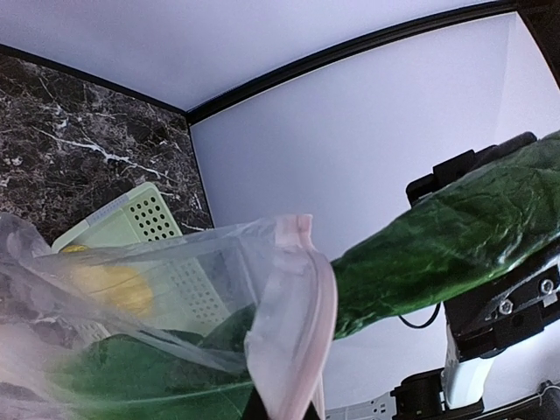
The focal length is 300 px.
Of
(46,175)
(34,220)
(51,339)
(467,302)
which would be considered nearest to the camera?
(467,302)

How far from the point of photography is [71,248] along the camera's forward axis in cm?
28.9

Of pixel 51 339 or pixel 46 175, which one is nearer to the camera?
pixel 51 339

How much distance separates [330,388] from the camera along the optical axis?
2.264ft

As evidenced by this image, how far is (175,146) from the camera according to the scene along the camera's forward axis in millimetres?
645

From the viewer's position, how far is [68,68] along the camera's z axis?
1.287 feet

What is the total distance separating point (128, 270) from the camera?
282mm

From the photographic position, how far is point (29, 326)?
0.703ft

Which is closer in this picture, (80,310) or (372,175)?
(80,310)

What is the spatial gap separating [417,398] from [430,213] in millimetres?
445

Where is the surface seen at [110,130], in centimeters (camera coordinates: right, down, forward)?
(-28.5, -14.1, 46.3)

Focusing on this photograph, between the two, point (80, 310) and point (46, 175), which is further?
point (46, 175)

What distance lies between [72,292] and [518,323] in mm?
360

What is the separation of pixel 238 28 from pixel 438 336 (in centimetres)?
79.7

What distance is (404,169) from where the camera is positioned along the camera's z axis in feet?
2.062

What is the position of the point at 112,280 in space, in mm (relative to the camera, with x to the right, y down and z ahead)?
(-164, 71, 272)

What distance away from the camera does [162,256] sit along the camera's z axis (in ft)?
0.976

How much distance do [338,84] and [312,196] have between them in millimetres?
280

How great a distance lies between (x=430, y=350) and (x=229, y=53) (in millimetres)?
818

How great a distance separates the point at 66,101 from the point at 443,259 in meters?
0.518

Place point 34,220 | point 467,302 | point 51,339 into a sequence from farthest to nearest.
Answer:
point 34,220 → point 51,339 → point 467,302

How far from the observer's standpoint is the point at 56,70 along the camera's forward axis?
36.3 centimetres

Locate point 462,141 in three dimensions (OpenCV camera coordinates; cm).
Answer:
(43.5, -16.0, 58.1)
